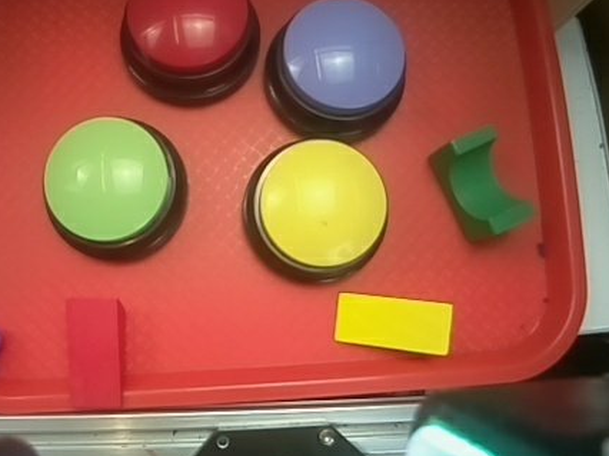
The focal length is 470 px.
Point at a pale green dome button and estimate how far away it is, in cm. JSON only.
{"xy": [109, 185], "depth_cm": 26.5}
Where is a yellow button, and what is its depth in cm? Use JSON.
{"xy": [319, 206], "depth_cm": 26.4}
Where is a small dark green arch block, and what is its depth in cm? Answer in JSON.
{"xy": [481, 185], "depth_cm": 28.6}
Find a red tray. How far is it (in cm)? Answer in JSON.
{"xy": [232, 363], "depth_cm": 29.2}
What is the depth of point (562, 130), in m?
0.28
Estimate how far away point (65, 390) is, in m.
0.28
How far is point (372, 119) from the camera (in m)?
0.28
